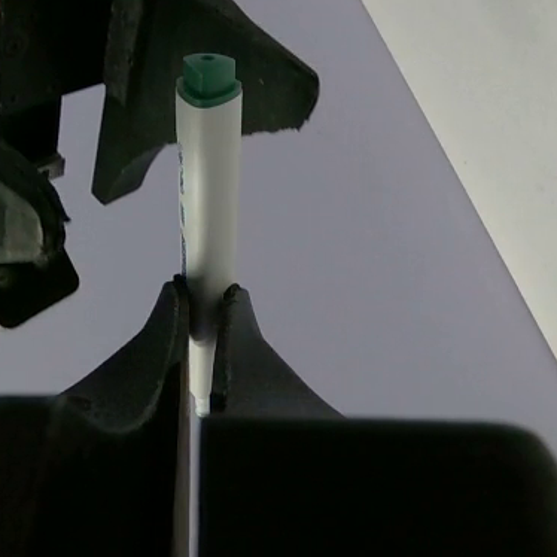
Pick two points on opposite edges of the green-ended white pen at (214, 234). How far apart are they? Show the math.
True span: about 1.2 cm
Endpoints: (182, 234), (236, 234)
Span in the image = 236 - 182 = 54 px
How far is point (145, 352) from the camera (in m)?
0.099
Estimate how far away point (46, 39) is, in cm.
17.4
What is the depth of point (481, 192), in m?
0.581
